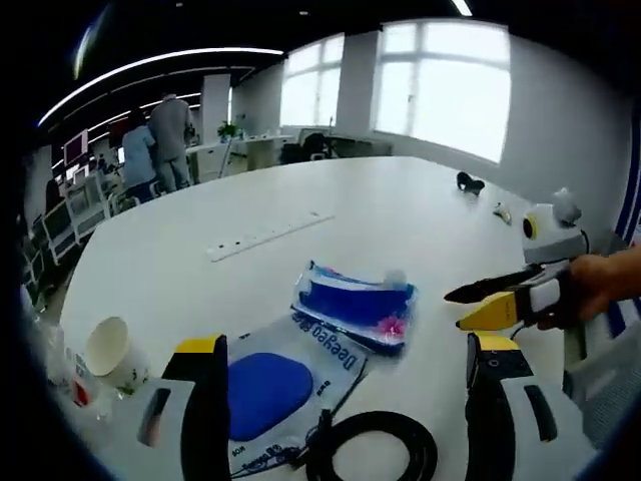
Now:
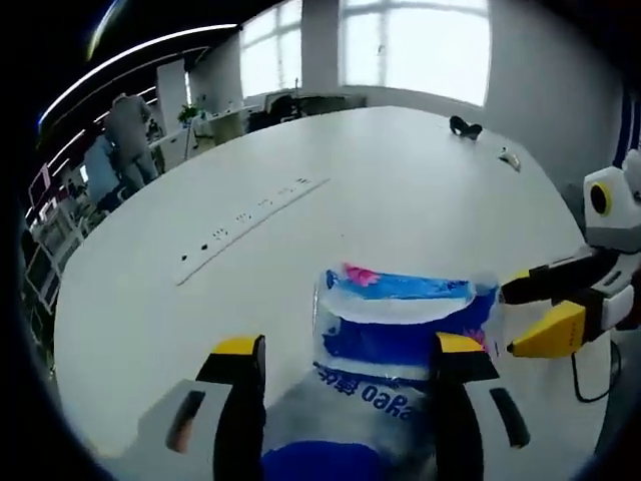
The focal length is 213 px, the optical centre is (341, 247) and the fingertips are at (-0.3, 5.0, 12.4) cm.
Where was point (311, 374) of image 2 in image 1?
[288, 315]
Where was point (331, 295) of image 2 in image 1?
[310, 272]
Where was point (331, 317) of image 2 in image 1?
[308, 282]
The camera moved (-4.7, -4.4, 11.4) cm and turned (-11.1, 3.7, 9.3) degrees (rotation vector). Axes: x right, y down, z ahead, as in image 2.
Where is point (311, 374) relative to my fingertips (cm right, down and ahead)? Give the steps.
Same point in image 1: (288, 315)
Lens distortion: too large to triangulate
Depth by eye ≈ 13.2 cm
Right of the camera ≈ -2.1 cm
Down from the camera ≈ 9.1 cm
From the fingertips = (right, down, depth) - fingertips = (-2.1, 9.1, 13.2) - (-0.3, 5.0, 12.4) = (-1.8, 4.1, 0.8) cm
Between the fingers? no
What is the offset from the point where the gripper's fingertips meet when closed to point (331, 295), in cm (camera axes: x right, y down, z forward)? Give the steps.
Same point in image 1: (310, 272)
Lens distortion: small
Without the rotation = (310, 272) rotated by (11.1, -3.7, -9.3) degrees = (297, 237)
Parallax in y = 237 - 295 = -58 px
Pixels from centre = 237 - 247 = -10 px
Depth = (focal length · move down - pixels from centre · move ahead) / parallax = (213 · (-4.4) - (-10) · 11.4) / (-58) = (-937.2 - (-114)) / (-58) = -823.2 / (-58) = 14.2 cm
Right of the camera = (x - centre x) · depth / focal length = (331 - 341) · 14.2 / 213 = -0.7 cm
Down from the camera = (y - centre y) · depth / focal length = (295 - 247) · 14.2 / 213 = 3.2 cm
From the fingertips = (right, down, depth) - fingertips = (-0.7, 3.2, 14.2) - (-0.3, 5.0, 12.4) = (-0.4, -1.8, 1.8) cm
Between the fingers? no
